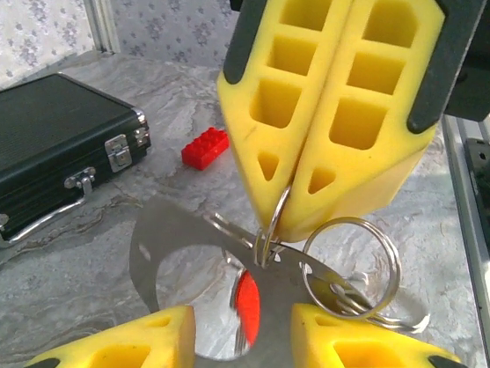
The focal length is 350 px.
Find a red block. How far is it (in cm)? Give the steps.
Location: (212, 143)
Edge pixels: (196, 138), (215, 158)
Span in pixels = √((215 - 196)² + (158 - 138)²) = 28 px
Actual span ≈ 3.6 cm
Depth = focal length × actual span / span in pixels = 350 × 3.6 / 28 = 45.0 cm
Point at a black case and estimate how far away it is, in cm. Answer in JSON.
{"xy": [36, 143], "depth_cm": 35.3}
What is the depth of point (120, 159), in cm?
39.3
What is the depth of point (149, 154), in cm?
45.5
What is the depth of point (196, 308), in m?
0.29
